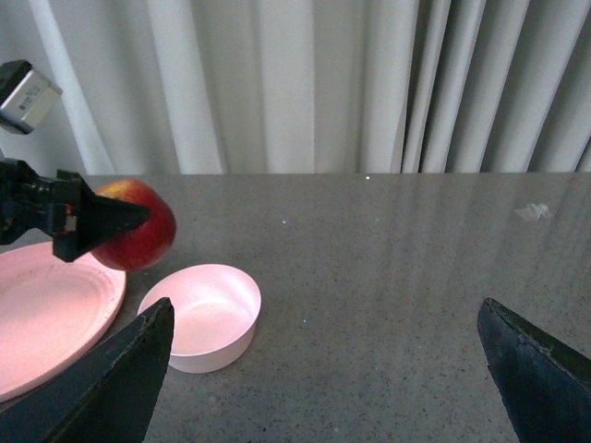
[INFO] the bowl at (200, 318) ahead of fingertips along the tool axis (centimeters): 22
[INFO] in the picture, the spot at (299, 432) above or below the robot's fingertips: below
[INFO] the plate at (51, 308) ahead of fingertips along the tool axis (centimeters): 24
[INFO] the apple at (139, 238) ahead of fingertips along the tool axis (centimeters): 20
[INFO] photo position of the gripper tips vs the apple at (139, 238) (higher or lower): lower
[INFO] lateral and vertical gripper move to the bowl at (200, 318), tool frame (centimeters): 11 left, 22 down
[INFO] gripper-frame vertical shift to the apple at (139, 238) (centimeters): 10 down
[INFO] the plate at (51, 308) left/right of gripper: left
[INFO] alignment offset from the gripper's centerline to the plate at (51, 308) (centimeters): 29 left, 22 down
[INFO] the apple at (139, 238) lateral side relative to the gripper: left
